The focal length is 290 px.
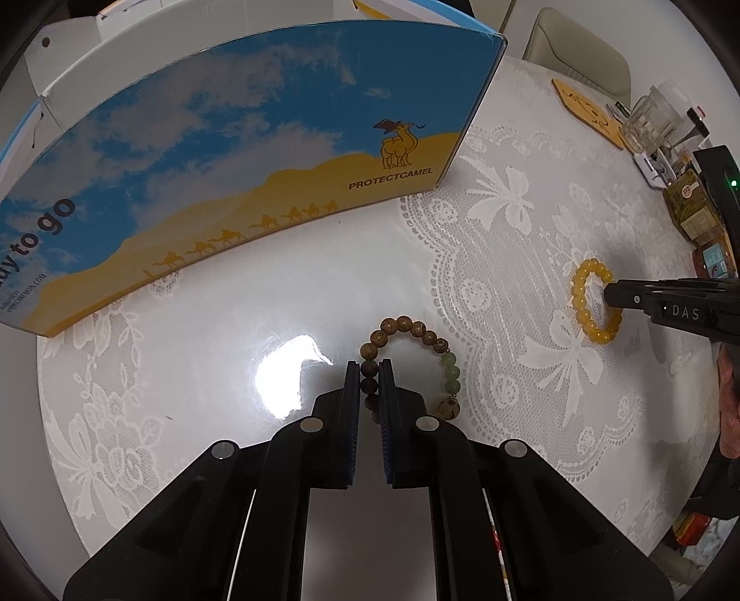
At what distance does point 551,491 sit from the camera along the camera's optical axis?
0.05 meters

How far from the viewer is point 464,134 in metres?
0.13

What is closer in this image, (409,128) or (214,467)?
(214,467)

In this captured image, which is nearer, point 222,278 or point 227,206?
point 227,206

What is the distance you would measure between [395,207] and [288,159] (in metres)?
0.08

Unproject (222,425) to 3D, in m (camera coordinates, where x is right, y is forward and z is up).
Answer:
(-0.077, 0.128, -0.065)

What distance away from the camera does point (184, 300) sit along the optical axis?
0.14 m

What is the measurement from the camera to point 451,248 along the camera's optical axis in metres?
0.17

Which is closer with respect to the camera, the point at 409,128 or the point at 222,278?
the point at 409,128

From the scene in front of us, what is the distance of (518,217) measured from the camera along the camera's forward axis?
184mm

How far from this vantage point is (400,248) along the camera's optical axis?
0.544ft

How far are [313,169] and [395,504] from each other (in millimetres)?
176

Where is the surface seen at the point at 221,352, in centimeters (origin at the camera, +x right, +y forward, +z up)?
(-7.9, 13.9, -2.7)

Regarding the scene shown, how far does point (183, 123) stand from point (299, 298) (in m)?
0.11

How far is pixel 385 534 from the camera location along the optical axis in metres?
0.12

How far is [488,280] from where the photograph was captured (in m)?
0.17

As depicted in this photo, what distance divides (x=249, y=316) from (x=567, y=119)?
0.44 m
